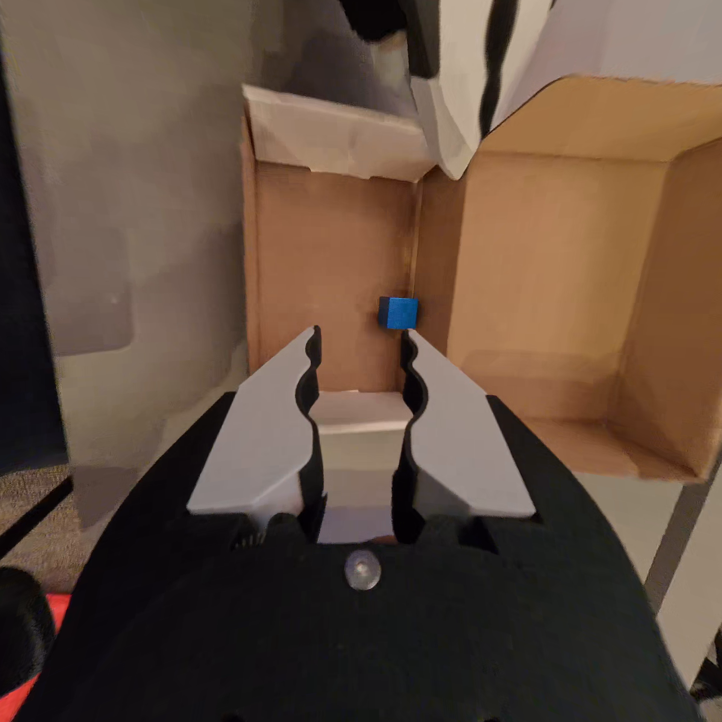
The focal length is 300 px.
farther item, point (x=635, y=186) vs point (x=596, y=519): Point (x=635, y=186)
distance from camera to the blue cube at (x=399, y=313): 7.7 inches
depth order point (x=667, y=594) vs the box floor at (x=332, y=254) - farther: Point (x=667, y=594)
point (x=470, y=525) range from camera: 2.5 inches
